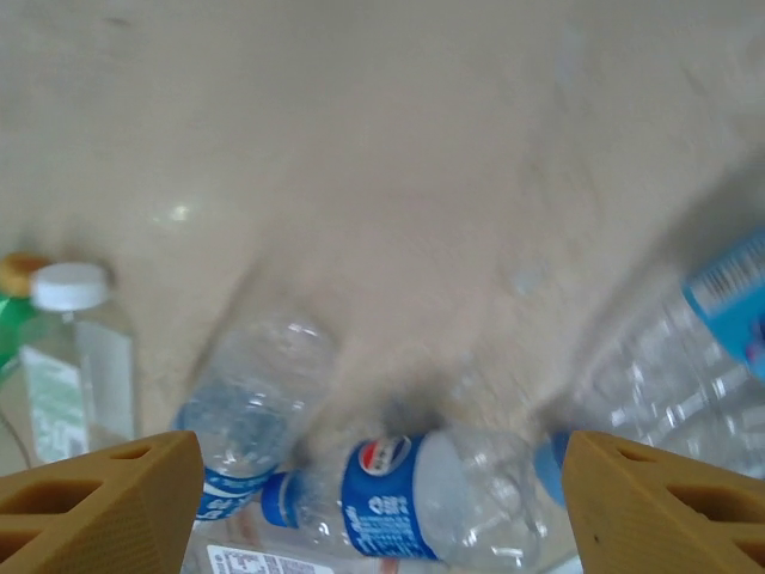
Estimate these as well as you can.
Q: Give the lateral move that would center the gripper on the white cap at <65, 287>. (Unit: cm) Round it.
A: The side-to-side move that centers the gripper on the white cap at <65, 287> is 19 cm to the left.
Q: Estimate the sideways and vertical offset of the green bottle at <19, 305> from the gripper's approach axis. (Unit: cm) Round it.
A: To center the green bottle at <19, 305> on the tool axis, the gripper moves 26 cm to the left and 9 cm down.
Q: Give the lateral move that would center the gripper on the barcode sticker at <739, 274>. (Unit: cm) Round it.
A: The side-to-side move that centers the gripper on the barcode sticker at <739, 274> is 11 cm to the right.
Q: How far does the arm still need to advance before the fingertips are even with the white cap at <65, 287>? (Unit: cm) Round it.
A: Measured along the approach axis, the fingertips are short of the white cap at <65, 287> by 18 cm.
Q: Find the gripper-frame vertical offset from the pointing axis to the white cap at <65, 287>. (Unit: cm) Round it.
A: The gripper's vertical error to the white cap at <65, 287>, expressed in its own frame, is 6 cm down.
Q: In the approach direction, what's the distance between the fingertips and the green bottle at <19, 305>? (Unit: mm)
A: The remaining forward travel before the fingers are even with the green bottle at <19, 305> is 213 mm.
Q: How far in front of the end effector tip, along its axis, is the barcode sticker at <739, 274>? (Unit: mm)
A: Along where the gripper points, the separation between its tips and the barcode sticker at <739, 274> is 67 mm.
